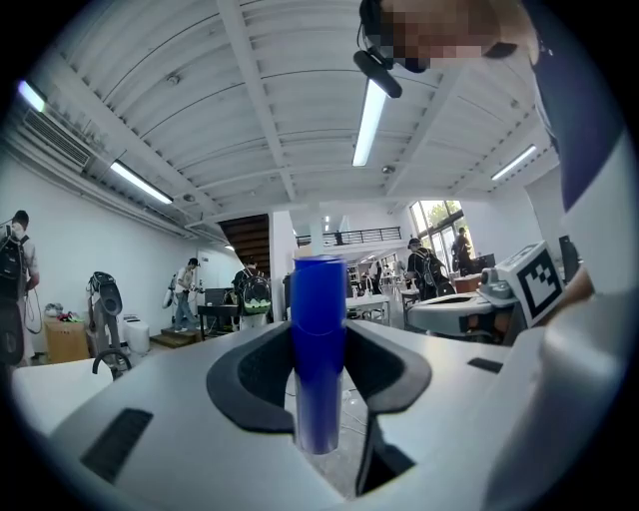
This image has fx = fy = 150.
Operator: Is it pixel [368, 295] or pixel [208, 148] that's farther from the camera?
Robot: pixel [368, 295]
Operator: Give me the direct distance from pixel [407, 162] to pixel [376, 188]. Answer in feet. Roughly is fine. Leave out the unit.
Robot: 3
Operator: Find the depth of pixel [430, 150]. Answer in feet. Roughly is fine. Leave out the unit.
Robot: 6
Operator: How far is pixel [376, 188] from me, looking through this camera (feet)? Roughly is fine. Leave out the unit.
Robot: 10
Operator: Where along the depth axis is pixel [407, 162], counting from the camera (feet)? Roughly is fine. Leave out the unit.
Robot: 6
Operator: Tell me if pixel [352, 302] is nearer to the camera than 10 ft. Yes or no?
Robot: yes
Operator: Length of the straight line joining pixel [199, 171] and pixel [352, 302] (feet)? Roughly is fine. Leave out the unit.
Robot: 10
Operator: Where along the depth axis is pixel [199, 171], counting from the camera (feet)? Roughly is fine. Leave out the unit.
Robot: 6
